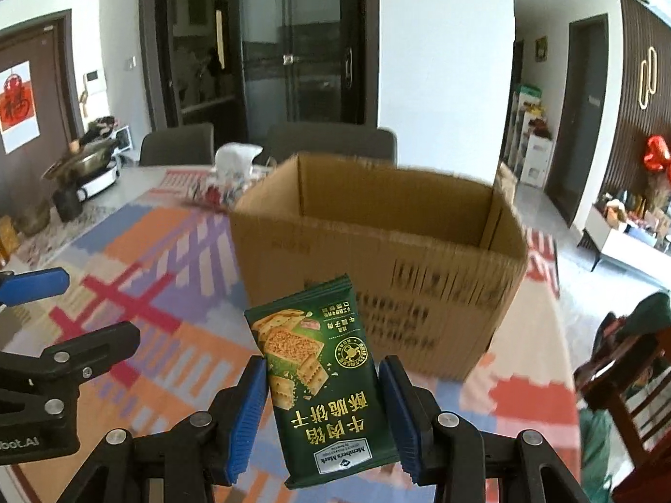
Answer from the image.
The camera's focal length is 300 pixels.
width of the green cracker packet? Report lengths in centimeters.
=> 4.2 cm
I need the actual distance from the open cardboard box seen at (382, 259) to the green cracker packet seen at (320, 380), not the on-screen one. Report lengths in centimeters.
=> 11.0 cm
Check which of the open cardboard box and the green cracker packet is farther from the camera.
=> the open cardboard box
